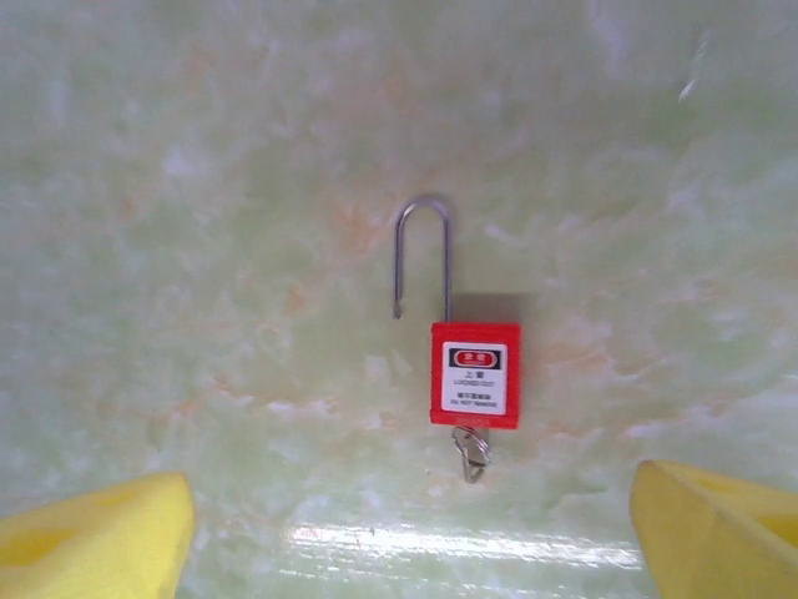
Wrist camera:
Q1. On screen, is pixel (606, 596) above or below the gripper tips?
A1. Below.

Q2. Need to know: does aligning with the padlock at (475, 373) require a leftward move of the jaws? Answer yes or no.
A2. No

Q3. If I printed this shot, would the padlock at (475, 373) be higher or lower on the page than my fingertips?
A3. Higher.

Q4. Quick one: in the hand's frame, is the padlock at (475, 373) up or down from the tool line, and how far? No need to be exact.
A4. Down 4 centimetres.

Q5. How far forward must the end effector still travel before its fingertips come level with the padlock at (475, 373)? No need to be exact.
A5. About 11 centimetres.

